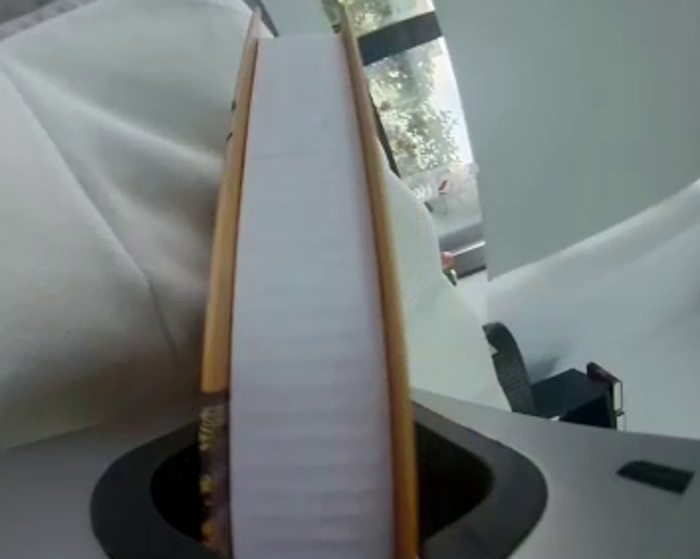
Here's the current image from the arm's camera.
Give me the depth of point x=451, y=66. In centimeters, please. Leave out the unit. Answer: 62.9
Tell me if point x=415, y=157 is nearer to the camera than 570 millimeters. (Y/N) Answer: N.
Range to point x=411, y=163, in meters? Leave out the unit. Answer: 0.984
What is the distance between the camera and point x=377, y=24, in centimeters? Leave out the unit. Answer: 61.6
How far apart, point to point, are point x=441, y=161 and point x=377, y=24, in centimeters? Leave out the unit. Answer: 51.2
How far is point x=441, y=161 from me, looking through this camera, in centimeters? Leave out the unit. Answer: 99.2
